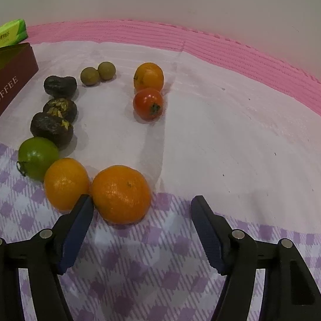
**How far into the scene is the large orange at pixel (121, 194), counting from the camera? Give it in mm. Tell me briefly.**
The depth is 109 mm.

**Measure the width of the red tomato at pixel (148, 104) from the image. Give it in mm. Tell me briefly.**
About 29 mm, judging by the image.

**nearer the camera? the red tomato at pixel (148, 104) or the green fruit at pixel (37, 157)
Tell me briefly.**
The green fruit.

